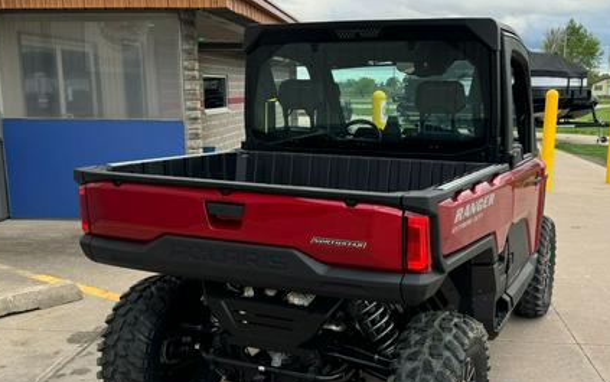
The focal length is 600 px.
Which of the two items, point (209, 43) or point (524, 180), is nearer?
point (524, 180)

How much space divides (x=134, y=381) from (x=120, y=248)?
0.70 m

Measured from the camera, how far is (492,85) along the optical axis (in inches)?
124

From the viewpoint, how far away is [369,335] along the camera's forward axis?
9.19 ft

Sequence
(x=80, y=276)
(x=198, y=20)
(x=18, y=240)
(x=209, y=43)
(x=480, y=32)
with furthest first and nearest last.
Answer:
(x=209, y=43) > (x=198, y=20) > (x=18, y=240) > (x=80, y=276) > (x=480, y=32)

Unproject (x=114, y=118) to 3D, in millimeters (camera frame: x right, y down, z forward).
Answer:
(-2357, -907, 7650)

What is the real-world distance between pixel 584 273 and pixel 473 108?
11.0 ft

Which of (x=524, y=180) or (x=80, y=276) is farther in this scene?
(x=80, y=276)

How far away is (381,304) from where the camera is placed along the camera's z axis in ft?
9.24

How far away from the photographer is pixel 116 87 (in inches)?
300

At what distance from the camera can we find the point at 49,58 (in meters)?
7.66

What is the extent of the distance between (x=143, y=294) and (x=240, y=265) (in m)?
0.88

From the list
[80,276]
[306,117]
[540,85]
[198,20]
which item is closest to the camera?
[306,117]

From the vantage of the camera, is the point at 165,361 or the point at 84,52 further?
the point at 84,52

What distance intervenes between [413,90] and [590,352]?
2.23 m

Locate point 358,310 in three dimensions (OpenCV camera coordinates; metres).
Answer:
(0.24, 0.53, 2.71)

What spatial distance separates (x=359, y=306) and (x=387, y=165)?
1.07 meters

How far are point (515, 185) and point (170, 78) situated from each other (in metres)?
5.21

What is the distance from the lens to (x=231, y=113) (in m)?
11.7

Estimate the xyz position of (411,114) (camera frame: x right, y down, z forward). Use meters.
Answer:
(0.63, -0.45, 3.47)

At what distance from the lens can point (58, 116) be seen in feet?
25.4

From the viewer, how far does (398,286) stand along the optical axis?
2.19 metres

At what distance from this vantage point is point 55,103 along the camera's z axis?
25.3ft
